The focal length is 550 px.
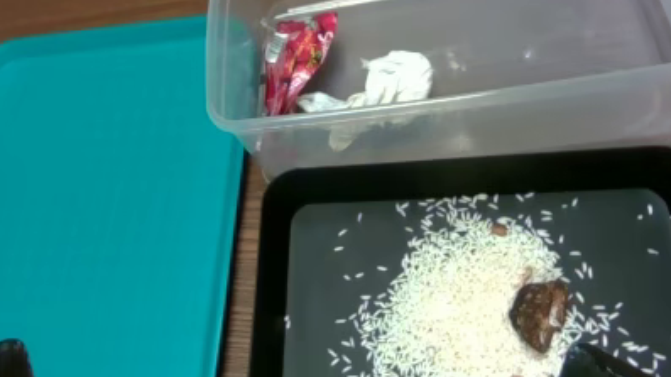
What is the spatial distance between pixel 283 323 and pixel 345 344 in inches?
1.75

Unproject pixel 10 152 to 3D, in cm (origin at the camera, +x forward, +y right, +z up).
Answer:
(47.8, -29.7, 3.2)

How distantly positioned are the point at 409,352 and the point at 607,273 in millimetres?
131

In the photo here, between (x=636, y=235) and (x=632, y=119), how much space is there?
7.4cm

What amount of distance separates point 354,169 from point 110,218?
0.680ft

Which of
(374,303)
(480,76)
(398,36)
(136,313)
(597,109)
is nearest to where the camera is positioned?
(597,109)

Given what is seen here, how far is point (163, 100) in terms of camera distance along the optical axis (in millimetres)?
473

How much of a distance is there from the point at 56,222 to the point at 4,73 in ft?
0.641

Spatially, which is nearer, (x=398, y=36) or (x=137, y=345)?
(x=137, y=345)

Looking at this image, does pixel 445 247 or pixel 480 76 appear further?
pixel 480 76

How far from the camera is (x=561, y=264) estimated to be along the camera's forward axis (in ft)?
1.176

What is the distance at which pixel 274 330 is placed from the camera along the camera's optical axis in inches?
14.47

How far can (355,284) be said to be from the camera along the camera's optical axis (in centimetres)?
37.5

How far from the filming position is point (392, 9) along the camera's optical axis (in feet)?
1.533

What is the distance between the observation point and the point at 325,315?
1.216 ft

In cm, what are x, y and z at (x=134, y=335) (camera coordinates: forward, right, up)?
(38.8, -14.5, -10.6)

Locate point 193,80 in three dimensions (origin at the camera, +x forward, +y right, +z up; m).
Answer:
(0.477, -0.127, 0.096)

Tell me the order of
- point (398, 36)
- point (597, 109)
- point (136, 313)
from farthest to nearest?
point (398, 36) > point (136, 313) > point (597, 109)

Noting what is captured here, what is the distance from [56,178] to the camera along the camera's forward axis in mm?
457

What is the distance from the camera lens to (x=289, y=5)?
472mm

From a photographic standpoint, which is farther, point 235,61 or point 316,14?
point 316,14

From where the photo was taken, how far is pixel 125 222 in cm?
42.8

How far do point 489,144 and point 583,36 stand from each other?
0.455 ft
